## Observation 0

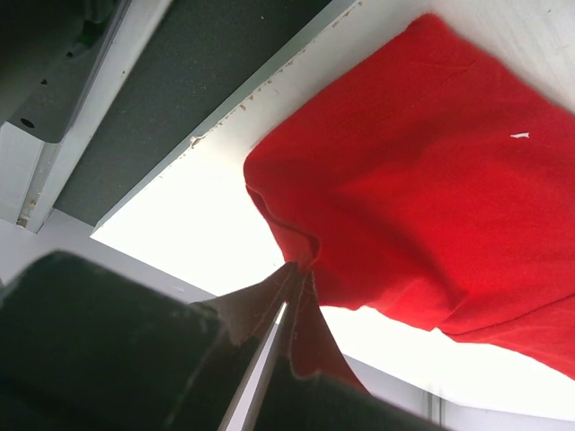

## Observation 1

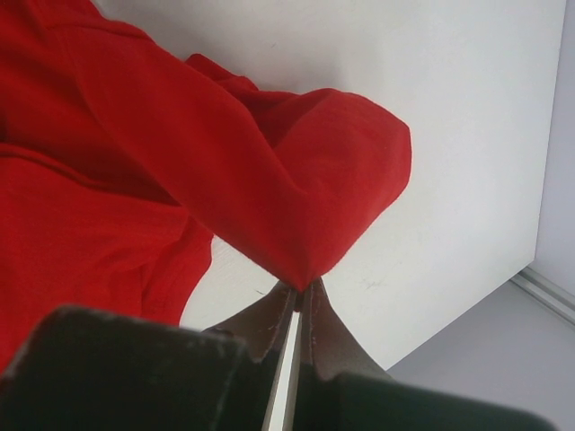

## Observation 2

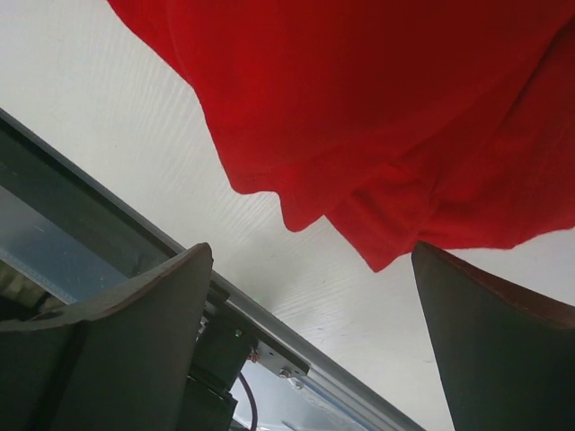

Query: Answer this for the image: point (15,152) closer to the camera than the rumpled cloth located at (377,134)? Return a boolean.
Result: false
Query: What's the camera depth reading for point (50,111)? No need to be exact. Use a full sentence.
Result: From the viewpoint of this photo, point (50,111) is 28 cm away.
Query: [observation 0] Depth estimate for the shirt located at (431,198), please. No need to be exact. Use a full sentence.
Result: The shirt located at (431,198) lies at roughly 15 cm from the camera.
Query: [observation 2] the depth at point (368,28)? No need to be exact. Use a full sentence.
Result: Along the camera's viewing axis, point (368,28) is 14 cm out.
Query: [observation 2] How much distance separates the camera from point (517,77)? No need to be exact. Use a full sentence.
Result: Point (517,77) sits 13 cm from the camera.
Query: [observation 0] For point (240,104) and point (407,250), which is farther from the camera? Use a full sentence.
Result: Looking at point (240,104) and point (407,250), the one further back is point (407,250).
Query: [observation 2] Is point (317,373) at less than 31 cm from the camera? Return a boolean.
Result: false
